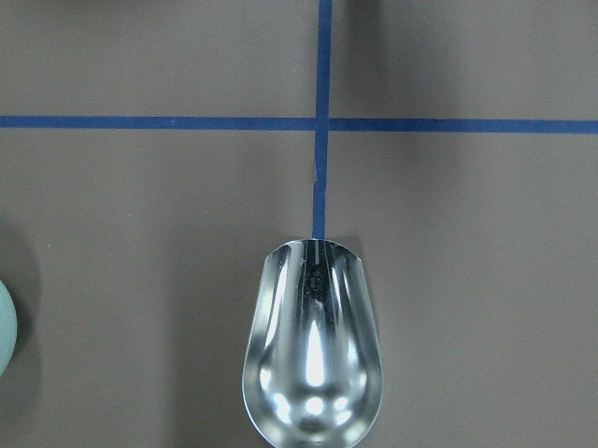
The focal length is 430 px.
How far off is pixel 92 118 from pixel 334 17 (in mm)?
208

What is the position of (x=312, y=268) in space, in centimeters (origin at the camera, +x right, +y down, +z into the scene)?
(0.9, 3.4, 31.7)

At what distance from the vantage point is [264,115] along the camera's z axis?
0.34 metres

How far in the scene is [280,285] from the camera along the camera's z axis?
0.32 m

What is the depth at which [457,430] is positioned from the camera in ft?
1.07

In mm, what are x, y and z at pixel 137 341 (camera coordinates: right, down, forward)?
(-130, 95, 345)

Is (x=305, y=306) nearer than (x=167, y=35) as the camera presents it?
Yes

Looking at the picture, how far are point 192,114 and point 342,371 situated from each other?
22.4 cm

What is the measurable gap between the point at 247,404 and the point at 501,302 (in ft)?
0.66

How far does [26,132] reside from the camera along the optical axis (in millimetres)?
352

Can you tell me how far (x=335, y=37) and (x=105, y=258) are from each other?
9.89 inches

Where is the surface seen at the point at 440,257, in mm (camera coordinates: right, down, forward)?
(106, 26, 325)

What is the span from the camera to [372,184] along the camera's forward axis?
12.96 inches

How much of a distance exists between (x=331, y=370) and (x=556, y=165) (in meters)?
0.22

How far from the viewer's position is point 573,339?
0.32m

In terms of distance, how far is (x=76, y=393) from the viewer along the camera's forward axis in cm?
34.9

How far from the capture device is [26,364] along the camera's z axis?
35.3cm

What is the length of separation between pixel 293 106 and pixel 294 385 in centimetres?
20.6

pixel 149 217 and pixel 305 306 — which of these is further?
pixel 149 217

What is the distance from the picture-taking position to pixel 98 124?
0.35m

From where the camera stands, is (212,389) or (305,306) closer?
(305,306)
